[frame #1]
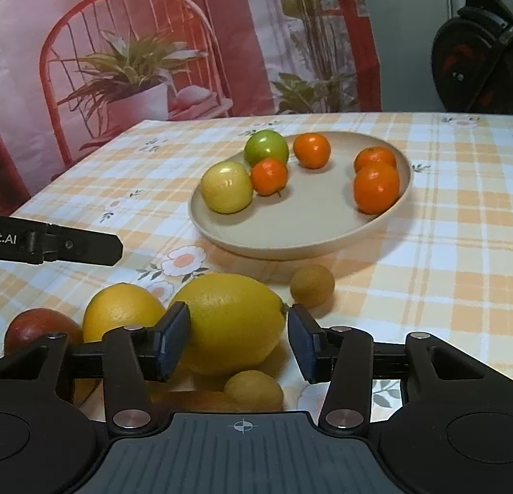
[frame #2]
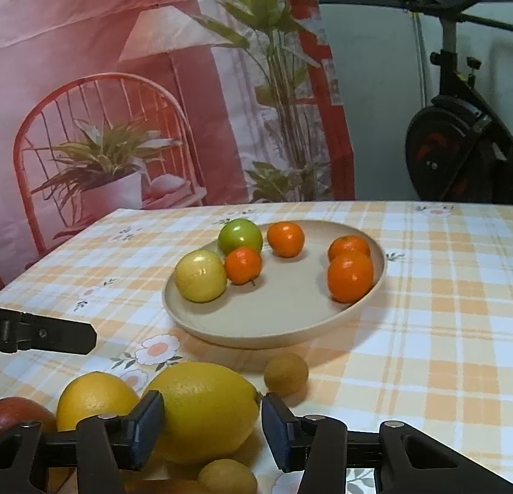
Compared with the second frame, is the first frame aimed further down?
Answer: yes
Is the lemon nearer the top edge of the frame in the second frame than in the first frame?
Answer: no
